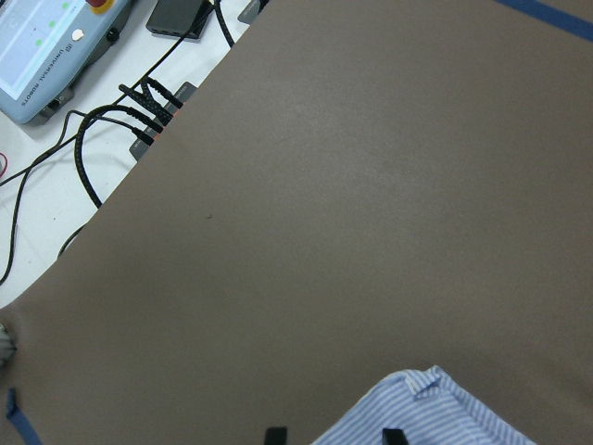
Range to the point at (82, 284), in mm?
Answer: around 296 millimetres
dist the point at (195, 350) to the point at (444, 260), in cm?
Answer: around 15.0 centimetres
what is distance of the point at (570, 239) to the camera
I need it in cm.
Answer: around 20.4 centimetres
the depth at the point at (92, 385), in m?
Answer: around 0.271 metres
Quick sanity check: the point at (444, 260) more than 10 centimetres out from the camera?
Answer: yes
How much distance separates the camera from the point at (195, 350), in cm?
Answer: around 25.3 centimetres
